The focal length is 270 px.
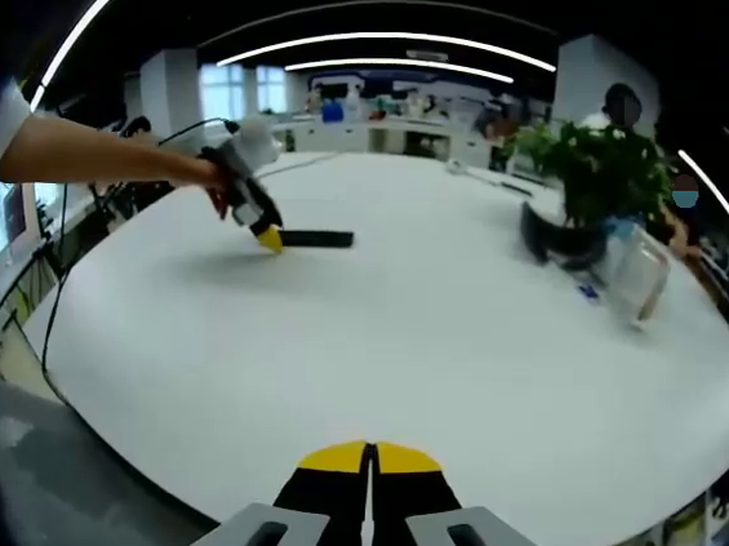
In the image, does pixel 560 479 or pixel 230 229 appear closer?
pixel 560 479

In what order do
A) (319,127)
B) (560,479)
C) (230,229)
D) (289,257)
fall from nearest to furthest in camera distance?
1. (560,479)
2. (289,257)
3. (230,229)
4. (319,127)

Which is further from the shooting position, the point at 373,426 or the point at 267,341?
the point at 267,341

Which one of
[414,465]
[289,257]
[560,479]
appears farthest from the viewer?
[289,257]

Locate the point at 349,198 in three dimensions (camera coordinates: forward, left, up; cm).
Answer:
(59.8, 3.5, 16.9)

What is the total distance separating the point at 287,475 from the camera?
0.511 feet

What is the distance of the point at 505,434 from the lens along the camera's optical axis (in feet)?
0.591

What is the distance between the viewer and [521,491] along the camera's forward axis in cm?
13.5

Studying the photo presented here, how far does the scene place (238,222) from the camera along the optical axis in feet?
1.172

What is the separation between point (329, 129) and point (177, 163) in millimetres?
2455

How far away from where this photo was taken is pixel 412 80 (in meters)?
3.625

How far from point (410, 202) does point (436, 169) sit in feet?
1.221

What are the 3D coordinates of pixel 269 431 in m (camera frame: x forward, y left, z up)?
(0.185, 0.079, -0.127)

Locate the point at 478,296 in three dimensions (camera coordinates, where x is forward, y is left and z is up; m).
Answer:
(0.328, -0.145, -0.027)

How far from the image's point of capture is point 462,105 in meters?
3.557

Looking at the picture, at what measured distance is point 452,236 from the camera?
1.507 ft

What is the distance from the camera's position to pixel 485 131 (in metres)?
2.245

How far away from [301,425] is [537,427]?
21.1 cm

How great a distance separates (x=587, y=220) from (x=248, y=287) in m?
0.578

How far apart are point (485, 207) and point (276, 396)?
59.9 centimetres

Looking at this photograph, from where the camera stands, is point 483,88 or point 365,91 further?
point 365,91

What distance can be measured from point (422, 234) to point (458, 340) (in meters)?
0.235

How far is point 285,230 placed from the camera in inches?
16.96
